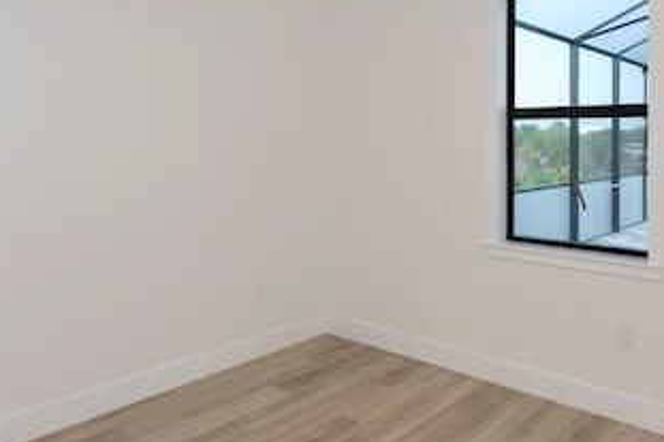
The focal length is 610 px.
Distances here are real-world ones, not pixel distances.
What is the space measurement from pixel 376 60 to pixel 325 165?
820 mm

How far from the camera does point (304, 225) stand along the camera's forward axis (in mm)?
4134

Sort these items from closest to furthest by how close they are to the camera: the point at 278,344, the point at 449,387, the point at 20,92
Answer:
the point at 20,92
the point at 449,387
the point at 278,344

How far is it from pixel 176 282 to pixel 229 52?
4.43 ft

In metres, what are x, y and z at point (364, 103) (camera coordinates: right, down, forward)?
(0.22, -0.78, 3.96)

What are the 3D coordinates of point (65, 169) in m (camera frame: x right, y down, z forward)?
(-1.24, -0.26, 3.03)

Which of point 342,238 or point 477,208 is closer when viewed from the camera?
point 477,208

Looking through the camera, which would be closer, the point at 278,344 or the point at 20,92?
the point at 20,92

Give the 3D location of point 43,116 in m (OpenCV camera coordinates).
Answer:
(-1.31, -0.50, 2.93)

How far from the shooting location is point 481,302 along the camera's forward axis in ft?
11.3

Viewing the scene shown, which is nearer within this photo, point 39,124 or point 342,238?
point 39,124

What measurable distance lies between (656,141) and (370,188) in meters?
1.84

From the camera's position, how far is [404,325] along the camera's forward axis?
3872 millimetres

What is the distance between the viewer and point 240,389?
3.46 metres

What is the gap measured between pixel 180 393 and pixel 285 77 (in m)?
1.95

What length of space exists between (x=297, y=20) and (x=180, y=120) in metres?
1.09

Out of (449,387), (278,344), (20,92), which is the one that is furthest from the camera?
(278,344)

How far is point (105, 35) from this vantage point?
3085 millimetres

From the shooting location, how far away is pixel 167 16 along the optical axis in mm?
3294

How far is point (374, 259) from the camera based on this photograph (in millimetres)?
4020

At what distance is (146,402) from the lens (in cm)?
337

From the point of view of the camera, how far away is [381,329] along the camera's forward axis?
4000 millimetres

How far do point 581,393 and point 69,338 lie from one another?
8.24ft
